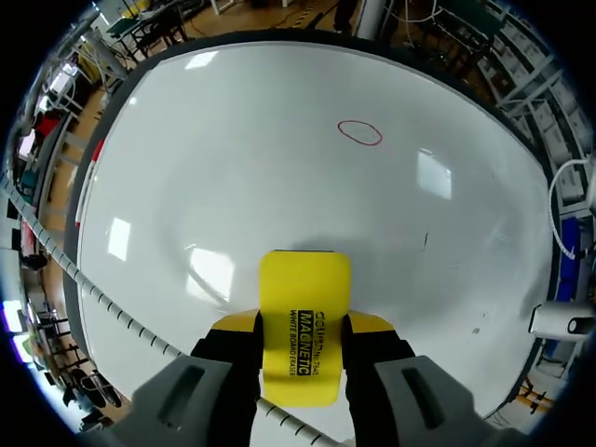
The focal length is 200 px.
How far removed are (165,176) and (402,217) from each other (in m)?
0.226

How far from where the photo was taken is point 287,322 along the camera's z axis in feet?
0.298

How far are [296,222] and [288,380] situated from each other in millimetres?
111

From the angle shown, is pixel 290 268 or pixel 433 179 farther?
pixel 433 179

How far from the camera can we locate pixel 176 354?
0.135 metres

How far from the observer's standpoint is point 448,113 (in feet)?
0.538

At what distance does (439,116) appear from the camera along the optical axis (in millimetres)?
163

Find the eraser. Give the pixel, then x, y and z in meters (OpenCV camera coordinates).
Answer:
(304, 308), at (0.001, 0.040, 0.093)

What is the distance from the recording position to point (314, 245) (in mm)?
148

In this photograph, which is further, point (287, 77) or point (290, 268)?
point (287, 77)

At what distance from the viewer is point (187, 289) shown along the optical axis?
0.144 meters

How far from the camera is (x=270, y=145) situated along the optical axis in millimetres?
159

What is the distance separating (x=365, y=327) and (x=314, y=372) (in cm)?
4.0

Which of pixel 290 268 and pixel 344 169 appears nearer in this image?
pixel 290 268

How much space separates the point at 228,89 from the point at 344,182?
0.167m

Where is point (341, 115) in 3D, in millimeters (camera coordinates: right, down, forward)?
(36, -106, 162)

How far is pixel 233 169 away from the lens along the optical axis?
6.16 inches

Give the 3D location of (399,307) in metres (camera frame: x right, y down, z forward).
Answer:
(0.082, 0.067, 0.141)
